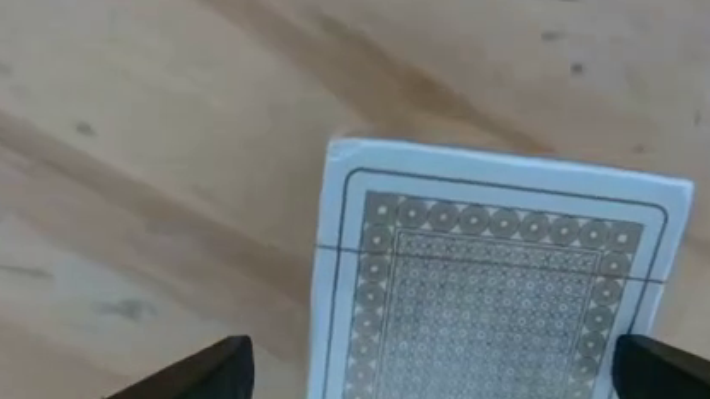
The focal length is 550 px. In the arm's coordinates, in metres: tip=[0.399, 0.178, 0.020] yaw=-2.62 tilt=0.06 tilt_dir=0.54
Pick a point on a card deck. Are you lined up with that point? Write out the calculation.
Card deck: pixel (488, 353)
Where the gripper would land: (433, 354)
Error right in the picture ≈ 0.012 m
Error up in the picture ≈ 0.000 m
Picture right, in the arm's axes = (cos(yaw), sin(yaw)) = (cos(-2.62), sin(-2.62)) = (-0.867, -0.498)
Picture up, in the arm's axes = (-sin(yaw), cos(yaw)) = (0.498, -0.867)
Move = error right × picture right + error up × picture up = 0.012 × (-0.867, -0.498) + 0.000 × (0.498, -0.867) = (-0.010, -0.006) m
Goal = tip + move = (0.399, 0.178) + (-0.010, -0.006) = (0.389, 0.172) m
Length of the move = √((-0.010)² + (-0.006)²) = 0.012 m
Lined up (within 0.02 m)? 0.012 < 0.02, so yes
